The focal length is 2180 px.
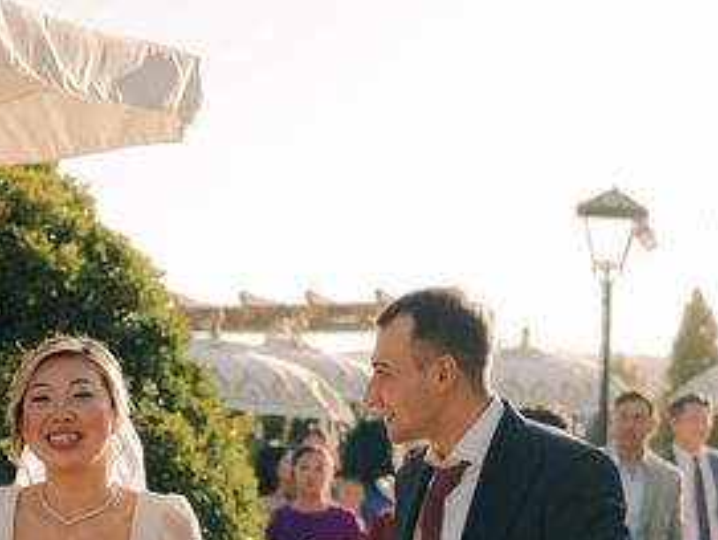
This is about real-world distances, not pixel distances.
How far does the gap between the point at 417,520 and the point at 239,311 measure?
3772cm

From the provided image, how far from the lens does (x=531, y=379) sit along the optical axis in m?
34.7

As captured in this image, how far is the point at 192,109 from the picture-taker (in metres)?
7.49

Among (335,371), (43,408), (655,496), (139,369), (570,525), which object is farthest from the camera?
(335,371)

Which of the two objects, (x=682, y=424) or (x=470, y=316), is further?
(x=682, y=424)

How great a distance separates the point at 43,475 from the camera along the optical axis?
250 inches

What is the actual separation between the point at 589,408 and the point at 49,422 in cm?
3142

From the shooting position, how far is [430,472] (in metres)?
5.22

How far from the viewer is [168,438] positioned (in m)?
8.46

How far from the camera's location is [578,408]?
35767mm

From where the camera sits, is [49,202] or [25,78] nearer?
[25,78]

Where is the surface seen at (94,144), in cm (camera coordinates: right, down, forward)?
(-95, -45, 778)

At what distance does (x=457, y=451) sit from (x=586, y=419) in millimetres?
33742

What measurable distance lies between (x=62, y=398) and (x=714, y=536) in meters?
11.5

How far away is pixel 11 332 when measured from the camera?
850cm

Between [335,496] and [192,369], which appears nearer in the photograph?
[192,369]

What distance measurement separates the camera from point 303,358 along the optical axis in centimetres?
3537

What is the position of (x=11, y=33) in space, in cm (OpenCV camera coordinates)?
(-101, -69, 627)

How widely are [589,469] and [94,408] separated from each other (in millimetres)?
1487

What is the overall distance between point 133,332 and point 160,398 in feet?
0.94

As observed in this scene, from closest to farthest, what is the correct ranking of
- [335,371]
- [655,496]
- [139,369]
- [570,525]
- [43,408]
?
[570,525] < [43,408] < [139,369] < [655,496] < [335,371]

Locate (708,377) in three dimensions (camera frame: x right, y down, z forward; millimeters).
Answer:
(5374, 1649, 33873)

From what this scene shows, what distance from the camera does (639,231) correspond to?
19219 millimetres
